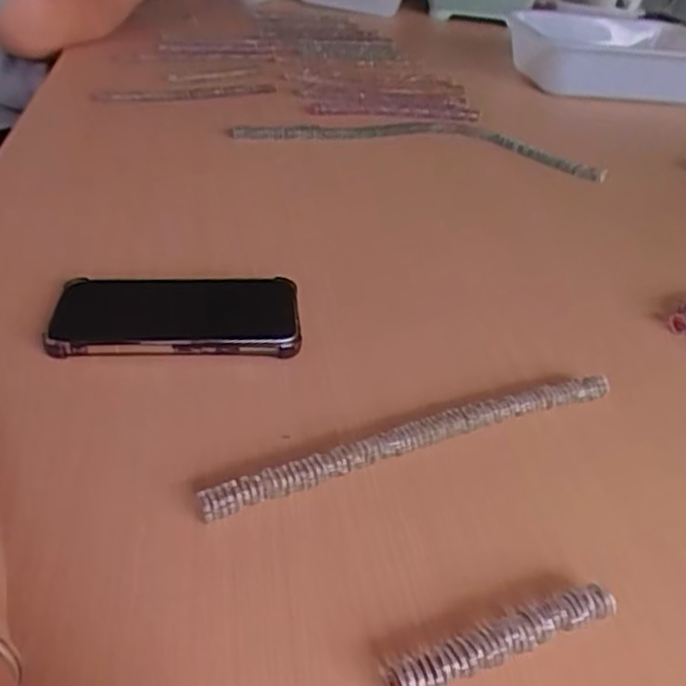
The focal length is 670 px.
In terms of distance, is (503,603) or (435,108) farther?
(435,108)

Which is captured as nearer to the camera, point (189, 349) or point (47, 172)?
point (189, 349)

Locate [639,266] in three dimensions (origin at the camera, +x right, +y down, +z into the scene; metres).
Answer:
(0.396, -0.102, 0.900)

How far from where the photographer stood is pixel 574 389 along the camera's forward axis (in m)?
0.426

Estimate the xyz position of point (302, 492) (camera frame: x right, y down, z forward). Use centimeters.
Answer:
(-2.1, 7.8, 35.1)

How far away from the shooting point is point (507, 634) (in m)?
0.286

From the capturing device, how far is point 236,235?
3.499ft

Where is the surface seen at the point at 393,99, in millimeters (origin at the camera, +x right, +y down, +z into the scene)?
(68, -328, 909)

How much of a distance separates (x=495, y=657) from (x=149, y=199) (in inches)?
34.30

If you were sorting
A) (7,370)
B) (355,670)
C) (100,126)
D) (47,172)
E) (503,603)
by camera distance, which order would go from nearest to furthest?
1. (355,670)
2. (503,603)
3. (7,370)
4. (100,126)
5. (47,172)

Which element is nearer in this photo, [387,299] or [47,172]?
[47,172]

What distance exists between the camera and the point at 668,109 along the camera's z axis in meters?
1.033

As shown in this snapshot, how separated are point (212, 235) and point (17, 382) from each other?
26.80 inches

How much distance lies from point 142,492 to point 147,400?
3.65 inches

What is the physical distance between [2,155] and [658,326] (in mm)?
967

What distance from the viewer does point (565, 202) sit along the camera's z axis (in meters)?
0.892

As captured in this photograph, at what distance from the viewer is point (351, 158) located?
0.850 metres

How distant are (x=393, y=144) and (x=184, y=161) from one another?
295 mm

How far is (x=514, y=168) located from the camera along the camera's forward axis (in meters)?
0.863

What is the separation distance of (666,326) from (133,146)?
70.2 cm

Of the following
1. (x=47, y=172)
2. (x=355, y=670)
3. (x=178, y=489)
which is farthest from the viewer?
(x=47, y=172)

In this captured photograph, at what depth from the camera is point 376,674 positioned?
279 millimetres

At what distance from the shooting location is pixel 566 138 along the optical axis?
103.2 centimetres
